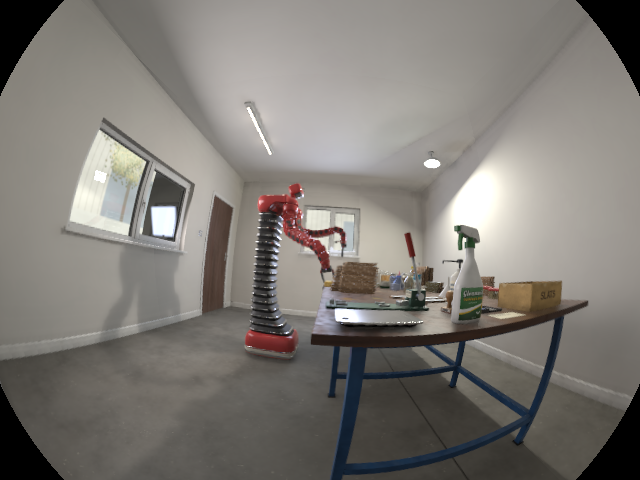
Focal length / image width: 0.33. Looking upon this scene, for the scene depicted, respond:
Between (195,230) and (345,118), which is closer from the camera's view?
(345,118)

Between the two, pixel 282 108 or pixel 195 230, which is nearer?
pixel 282 108

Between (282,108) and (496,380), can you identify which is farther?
(282,108)

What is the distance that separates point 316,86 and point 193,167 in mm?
1980

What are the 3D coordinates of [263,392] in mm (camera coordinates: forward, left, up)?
(1173, 394, -1064)

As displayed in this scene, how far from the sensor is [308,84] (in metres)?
1.733

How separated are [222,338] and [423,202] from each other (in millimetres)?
4310

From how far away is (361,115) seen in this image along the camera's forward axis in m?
2.157

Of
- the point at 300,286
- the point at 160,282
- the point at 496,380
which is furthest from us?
the point at 300,286

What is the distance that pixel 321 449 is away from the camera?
0.669 metres

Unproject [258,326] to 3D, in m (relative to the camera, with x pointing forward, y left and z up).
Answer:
(1.892, 0.602, -0.846)

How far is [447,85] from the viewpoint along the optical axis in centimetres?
141.3

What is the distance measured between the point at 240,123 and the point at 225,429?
3.084m

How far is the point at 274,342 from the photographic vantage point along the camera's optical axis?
179.8 centimetres

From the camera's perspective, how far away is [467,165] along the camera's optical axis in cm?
239.5

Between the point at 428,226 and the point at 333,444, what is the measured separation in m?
3.927

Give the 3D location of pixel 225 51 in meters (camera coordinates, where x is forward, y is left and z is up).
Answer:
(1.227, 0.851, 1.697)

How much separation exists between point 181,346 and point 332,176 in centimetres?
364.3

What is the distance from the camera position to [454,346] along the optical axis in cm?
206.2

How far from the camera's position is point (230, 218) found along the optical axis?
390.0cm

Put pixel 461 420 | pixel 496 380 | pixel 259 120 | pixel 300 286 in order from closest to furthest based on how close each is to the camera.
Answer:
pixel 461 420
pixel 496 380
pixel 259 120
pixel 300 286

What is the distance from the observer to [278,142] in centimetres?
286.0

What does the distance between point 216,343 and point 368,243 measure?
3.176 m
